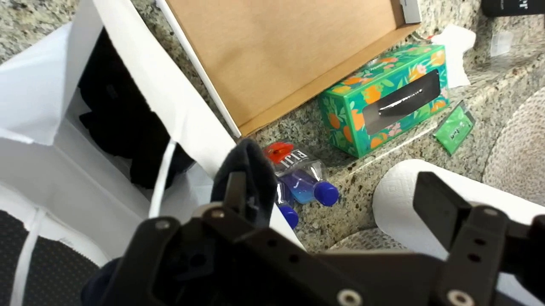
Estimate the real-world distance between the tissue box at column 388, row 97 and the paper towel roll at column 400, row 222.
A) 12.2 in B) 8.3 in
B
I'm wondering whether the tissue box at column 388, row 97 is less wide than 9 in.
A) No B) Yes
B
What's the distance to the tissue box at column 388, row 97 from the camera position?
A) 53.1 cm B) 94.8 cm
A
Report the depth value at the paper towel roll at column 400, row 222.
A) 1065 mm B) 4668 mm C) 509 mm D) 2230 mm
C
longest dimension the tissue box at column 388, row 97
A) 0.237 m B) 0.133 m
A
